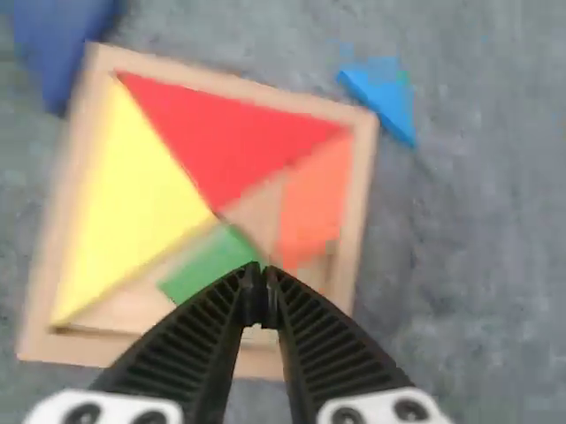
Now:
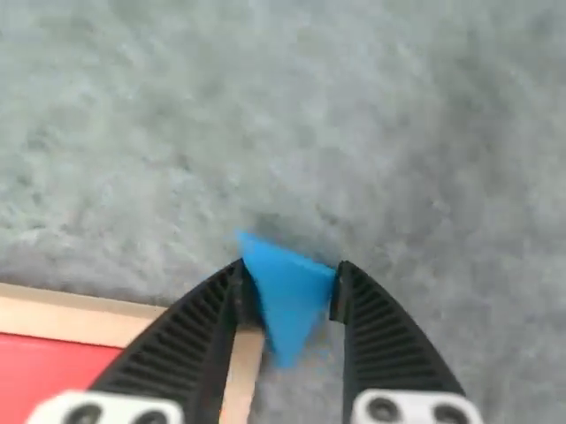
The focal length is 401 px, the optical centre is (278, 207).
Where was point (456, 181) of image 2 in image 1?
[470, 35]
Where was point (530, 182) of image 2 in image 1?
[512, 39]
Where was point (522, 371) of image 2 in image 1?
[535, 169]
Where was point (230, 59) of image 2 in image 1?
out of view
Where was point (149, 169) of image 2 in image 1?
[289, 12]
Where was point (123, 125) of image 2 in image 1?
out of view
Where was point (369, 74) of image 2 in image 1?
out of view
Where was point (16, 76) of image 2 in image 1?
out of view
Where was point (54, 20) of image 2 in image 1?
out of view
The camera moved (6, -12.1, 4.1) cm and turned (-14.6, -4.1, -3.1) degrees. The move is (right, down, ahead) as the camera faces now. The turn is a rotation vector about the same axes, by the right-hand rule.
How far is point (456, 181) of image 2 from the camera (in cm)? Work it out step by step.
Match in image 1: (470, 35)
Lens distortion: small
Corrected for the turn = (470, 35) rotated by (14.6, 4.1, 3.1) degrees = (556, -101)
Shift in y = -101 - 181 = -282 px
Pixels from centre = -101 - 207 = -308 px
Depth = (focal length * move down - pixels from centre * move ahead) / shift = (401 * (-12.1) - (-308) * 4.1) / (-282) = (-4852.1 - (-1262.8)) / (-282) = -3589.3 / (-282) = 12.7 cm
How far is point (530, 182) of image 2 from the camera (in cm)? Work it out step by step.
Match in image 1: (512, 39)
Lens distortion: small
Corrected for the turn = (512, 39) rotated by (14.6, 4.1, 3.1) degrees = (609, -95)
Shift in y = -95 - 182 = -277 px
Pixels from centre = -95 - 207 = -302 px
Depth = (focal length * move down - pixels from centre * move ahead) / shift = (401 * (-12.1) - (-302) * 4.1) / (-277) = (-4852.1 - (-1238.2)) / (-277) = -3613.9 / (-277) = 13.0 cm
